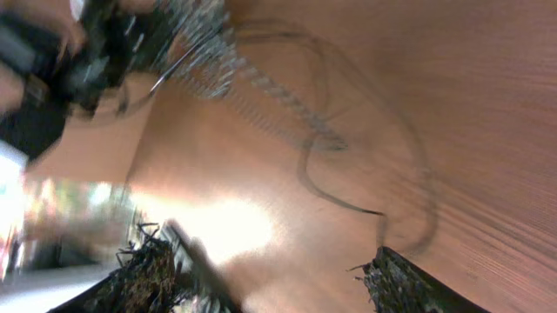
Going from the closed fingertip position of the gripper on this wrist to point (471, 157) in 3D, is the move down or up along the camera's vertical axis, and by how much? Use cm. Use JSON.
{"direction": "up", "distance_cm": 3.2}

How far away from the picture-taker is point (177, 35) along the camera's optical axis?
35.5 centimetres

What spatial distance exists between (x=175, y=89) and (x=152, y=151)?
21.1 cm

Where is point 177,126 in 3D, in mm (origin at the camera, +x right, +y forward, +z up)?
(-283, 814, 84)

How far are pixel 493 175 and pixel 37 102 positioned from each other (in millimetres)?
532

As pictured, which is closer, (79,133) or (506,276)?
(506,276)

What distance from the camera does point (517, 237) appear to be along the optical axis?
0.29 meters

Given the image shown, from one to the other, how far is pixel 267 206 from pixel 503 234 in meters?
0.34

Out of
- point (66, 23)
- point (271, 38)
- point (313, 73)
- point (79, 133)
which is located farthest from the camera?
point (79, 133)

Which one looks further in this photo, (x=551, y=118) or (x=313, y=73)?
(x=313, y=73)

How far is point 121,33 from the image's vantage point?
33.1cm

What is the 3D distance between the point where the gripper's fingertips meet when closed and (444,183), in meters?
0.32

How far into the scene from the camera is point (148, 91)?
36.23 inches

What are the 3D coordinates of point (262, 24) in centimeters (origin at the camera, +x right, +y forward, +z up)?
(-3.1, 63.4, 29.4)

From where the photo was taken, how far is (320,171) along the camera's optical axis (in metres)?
0.46

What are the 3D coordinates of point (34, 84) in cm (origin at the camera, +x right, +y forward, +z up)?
(-29.2, 33.9, 8.6)

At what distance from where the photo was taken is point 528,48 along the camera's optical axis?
12.17 inches

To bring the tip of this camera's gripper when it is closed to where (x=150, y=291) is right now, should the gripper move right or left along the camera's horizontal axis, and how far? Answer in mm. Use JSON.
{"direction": "left", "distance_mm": 34}

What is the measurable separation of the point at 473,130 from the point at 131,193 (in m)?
0.96

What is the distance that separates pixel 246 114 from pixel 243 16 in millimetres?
264

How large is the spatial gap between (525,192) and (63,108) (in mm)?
541

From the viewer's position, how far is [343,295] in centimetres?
39.8

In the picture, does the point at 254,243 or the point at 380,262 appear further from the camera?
the point at 254,243

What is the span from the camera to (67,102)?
1.186ft

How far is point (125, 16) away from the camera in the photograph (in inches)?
12.88

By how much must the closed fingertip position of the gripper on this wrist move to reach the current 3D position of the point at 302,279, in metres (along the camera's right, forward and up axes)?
(0.042, 0.351, -0.161)

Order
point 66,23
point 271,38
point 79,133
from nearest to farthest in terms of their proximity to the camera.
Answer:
point 271,38 → point 66,23 → point 79,133
